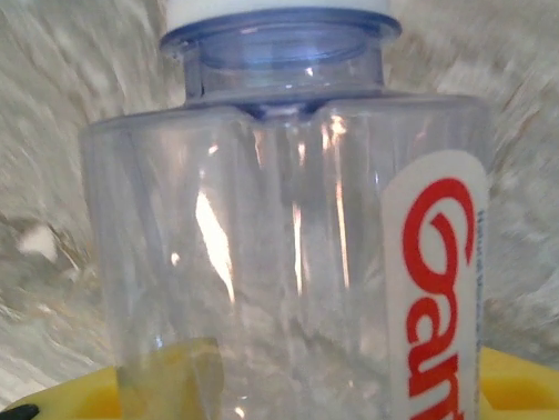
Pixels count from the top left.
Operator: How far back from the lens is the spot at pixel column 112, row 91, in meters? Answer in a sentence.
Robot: From the viewpoint of this photo, the spot at pixel column 112, row 91 is 0.279 m away.
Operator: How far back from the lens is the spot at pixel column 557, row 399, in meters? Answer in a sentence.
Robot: From the viewpoint of this photo, the spot at pixel column 557, row 399 is 0.063 m away.
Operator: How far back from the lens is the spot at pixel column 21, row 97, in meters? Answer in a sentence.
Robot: From the viewpoint of this photo, the spot at pixel column 21, row 97 is 0.277 m away.
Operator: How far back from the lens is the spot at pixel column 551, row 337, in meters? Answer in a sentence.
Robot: From the viewpoint of this photo, the spot at pixel column 551, row 337 is 0.248 m away.
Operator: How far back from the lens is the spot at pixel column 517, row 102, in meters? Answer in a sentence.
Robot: From the viewpoint of this photo, the spot at pixel column 517, row 102 is 0.283 m away.
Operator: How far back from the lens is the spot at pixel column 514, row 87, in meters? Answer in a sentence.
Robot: From the viewpoint of this photo, the spot at pixel column 514, row 87 is 0.285 m away.
